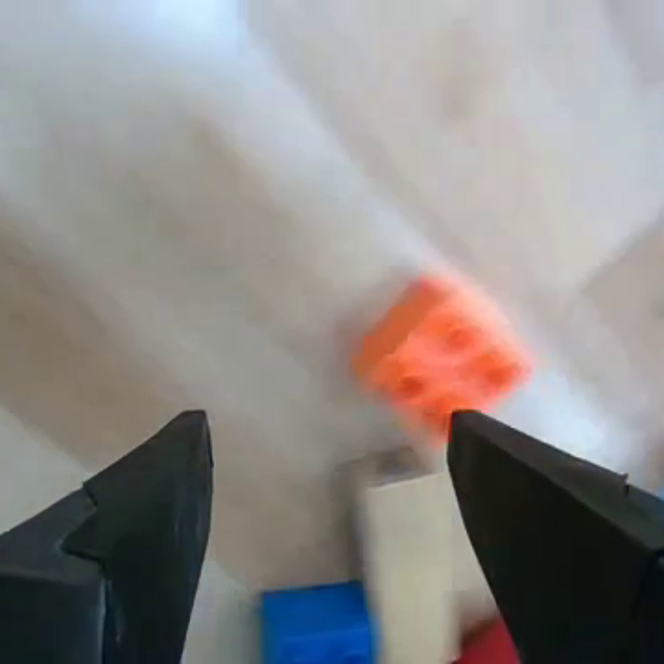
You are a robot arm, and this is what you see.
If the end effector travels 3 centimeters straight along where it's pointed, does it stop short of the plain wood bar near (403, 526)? Yes
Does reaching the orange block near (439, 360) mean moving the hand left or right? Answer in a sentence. With respect to the fingers, the orange block near (439, 360) is located on the right.
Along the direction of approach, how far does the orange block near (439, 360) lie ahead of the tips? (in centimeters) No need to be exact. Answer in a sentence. The approach depth from the fingertips to the orange block near (439, 360) is about 4 centimeters.
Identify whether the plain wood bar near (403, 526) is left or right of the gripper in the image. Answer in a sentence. For alignment with the plain wood bar near (403, 526), the direction of travel is right.
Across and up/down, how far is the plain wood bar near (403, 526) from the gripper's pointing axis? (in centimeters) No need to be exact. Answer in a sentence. The in-plane displacement from the gripper axis to the plain wood bar near (403, 526) amounts to 2 centimeters right and 6 centimeters down.
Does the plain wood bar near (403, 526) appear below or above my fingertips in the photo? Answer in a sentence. The plain wood bar near (403, 526) appears below the fingertips in the photo.
